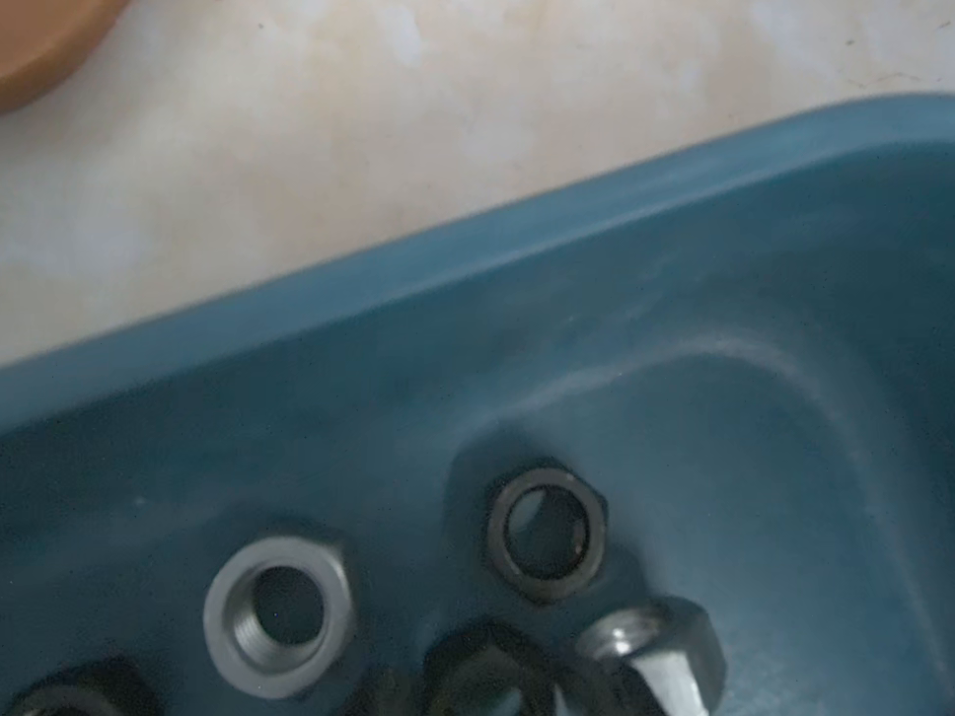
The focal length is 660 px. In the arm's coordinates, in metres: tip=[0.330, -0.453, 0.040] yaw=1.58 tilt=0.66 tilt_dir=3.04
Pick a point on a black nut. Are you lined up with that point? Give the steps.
Black nut: at (488, 711)
Going straight down, the gripper lands at: (473, 662)
Error right in the image ≈ 0.003 m
Error up in the image ≈ -0.008 m
Image right, in the arm's axes = (cos(yaw), sin(yaw)) = (cos(1.58), sin(1.58)) = (-0.009, 1.000)
Image up, in the arm's axes = (-sin(yaw), cos(yaw)) = (-1.000, -0.009)
Move = error right · image right + error up · image up = 0.003 · (-0.009, 1.000) + (-0.008) · (-1.000, -0.009) = (0.008, 0.003) m
Goal = tip + move = (0.330, -0.453) + (0.008, 0.003) = (0.338, -0.450) m
Length of the move = √(0.008² + 0.003²) = 0.009 m
Lined up (within 0.02 m)? 0.009 < 0.02, so yes
